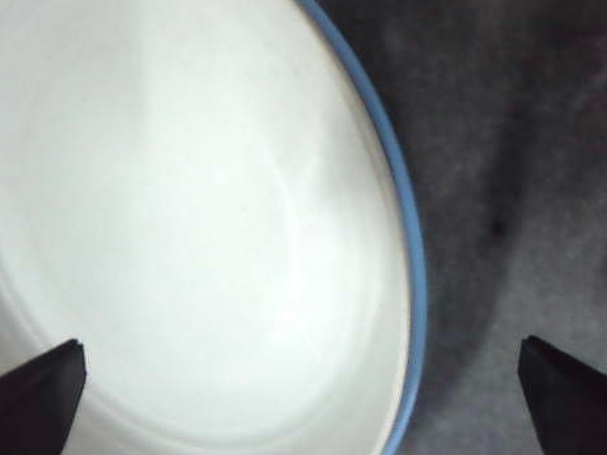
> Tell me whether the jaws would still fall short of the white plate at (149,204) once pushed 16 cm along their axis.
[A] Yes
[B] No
B
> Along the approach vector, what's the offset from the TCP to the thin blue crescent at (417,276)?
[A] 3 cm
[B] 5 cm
A
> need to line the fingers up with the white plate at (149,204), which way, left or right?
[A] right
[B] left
B
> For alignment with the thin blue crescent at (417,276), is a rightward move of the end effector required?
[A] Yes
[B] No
A
